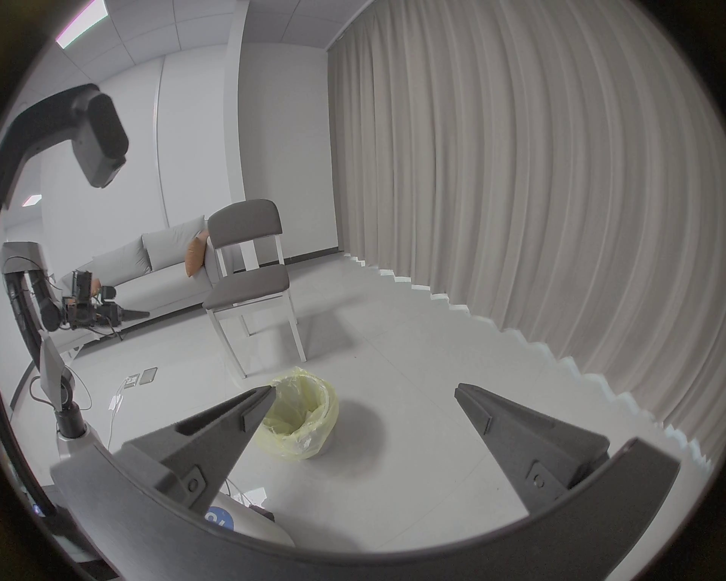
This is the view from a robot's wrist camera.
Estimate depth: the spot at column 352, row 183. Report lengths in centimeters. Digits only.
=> 199.3
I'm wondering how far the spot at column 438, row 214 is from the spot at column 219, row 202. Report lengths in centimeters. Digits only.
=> 201.3
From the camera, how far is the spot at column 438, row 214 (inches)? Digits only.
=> 47.7
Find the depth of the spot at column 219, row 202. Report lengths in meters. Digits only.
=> 1.579
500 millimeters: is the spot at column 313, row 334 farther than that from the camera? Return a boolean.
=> true
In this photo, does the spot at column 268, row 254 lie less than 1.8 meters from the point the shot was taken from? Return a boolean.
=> false
